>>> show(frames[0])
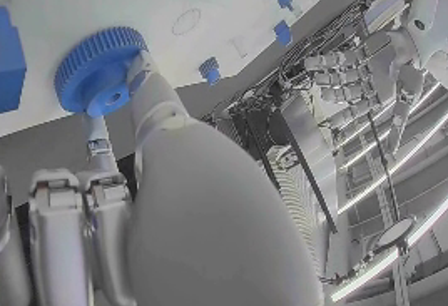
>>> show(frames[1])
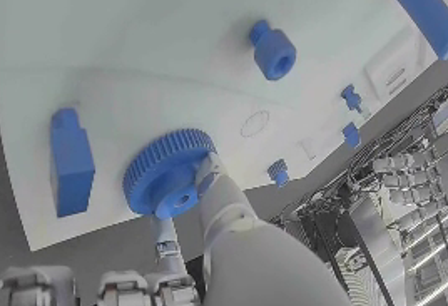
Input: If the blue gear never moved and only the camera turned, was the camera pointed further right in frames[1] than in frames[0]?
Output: no
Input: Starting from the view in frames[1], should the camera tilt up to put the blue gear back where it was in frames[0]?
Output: no
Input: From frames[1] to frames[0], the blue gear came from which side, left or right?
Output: right
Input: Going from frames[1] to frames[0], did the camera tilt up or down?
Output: down
